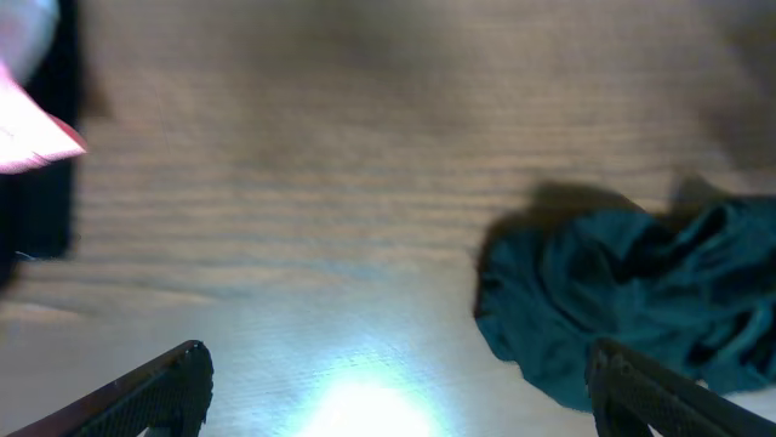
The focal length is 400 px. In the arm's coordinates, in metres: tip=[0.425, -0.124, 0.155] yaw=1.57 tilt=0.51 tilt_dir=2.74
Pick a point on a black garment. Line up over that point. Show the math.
Black garment: pixel (36, 192)
Going straight down, the gripper lands at: (335, 273)
Gap right in the image ≈ -0.165 m
Gap up in the image ≈ 0.047 m
Image right, in the arm's axes = (cos(yaw), sin(yaw)) = (cos(1.57), sin(1.57)) = (0.001, 1.000)
Image up, in the arm's axes = (-sin(yaw), cos(yaw)) = (-1.000, 0.001)
Move = gap right × image right + gap up × image up = -0.165 × (0.001, 1.000) + 0.047 × (-1.000, 0.001) = (-0.047, -0.165) m
New position = tip + move = (0.425, -0.124) + (-0.047, -0.165) = (0.378, -0.289) m
Distance to move = √((-0.047)² + (-0.165)²) = 0.172 m
Lined up already (within 0.02 m)? 0.172 ≥ 0.02, so no
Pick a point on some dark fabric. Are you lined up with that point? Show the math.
Dark fabric: pixel (621, 279)
Going straight down, the gripper lands at: (335, 273)
Gap right in the image ≈ 0.171 m
Gap up in the image ≈ -0.001 m
Image right, in the arm's axes = (cos(yaw), sin(yaw)) = (cos(1.57), sin(1.57)) = (0.001, 1.000)
Image up, in the arm's axes = (-sin(yaw), cos(yaw)) = (-1.000, 0.001)
Move = gap right × image right + gap up × image up = 0.171 × (0.001, 1.000) + (-0.001) × (-1.000, 0.001) = (0.001, 0.171) m
New position = tip + move = (0.425, -0.124) + (0.001, 0.171) = (0.426, 0.047) m
Distance to move = √(0.001² + 0.171²) = 0.171 m
Lined up (within 0.02 m)? 0.171 ≥ 0.02, so no
